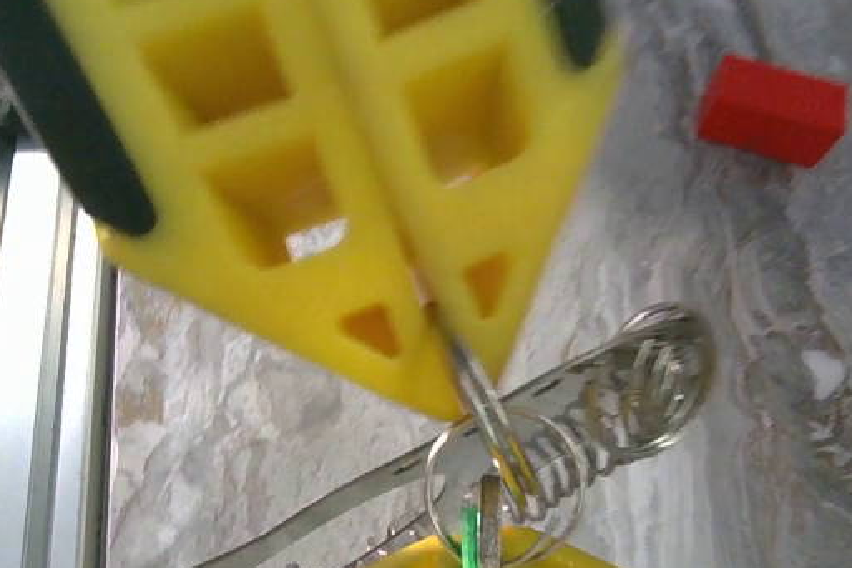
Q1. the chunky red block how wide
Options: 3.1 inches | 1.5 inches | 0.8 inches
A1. 1.5 inches

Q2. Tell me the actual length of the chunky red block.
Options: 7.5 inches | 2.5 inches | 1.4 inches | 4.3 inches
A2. 2.5 inches

